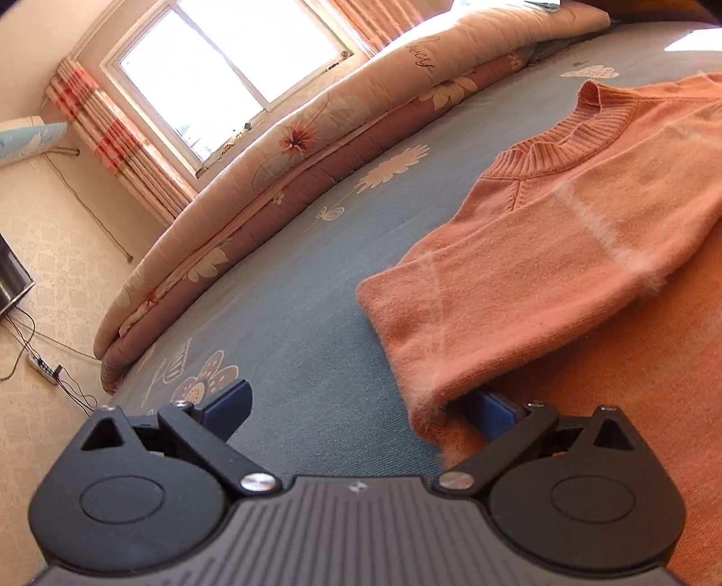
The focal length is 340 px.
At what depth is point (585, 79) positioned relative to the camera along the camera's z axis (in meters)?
0.329

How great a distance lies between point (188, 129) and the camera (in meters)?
2.035

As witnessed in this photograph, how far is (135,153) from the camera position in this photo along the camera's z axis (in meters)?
1.818

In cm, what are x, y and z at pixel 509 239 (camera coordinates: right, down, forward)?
(10.1, -4.3, 20.4)

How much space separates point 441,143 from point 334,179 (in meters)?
0.302

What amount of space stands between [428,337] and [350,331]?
3.64 inches

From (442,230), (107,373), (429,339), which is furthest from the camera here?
(107,373)

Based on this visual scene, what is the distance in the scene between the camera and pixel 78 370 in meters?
1.249

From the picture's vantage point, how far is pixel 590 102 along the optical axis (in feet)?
0.812

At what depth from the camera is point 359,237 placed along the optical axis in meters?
0.395

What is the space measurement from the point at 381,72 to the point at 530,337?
2.259ft

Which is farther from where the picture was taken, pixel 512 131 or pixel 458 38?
pixel 458 38

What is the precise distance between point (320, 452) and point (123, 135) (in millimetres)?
2582

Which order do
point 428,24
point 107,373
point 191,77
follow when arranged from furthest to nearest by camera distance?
1. point 191,77
2. point 107,373
3. point 428,24

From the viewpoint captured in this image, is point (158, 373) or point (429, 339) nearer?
point (429, 339)

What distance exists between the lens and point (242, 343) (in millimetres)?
395

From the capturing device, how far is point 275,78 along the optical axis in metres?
1.924

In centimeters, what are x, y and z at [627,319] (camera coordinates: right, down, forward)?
(12.4, 0.7, 11.7)

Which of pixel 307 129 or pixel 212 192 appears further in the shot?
pixel 212 192

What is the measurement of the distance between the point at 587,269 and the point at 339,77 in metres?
2.305

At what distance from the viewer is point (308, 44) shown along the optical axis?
5.937 ft

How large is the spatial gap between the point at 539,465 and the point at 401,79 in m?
0.737

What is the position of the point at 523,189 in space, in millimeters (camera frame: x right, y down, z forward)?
(136, -95, 241)
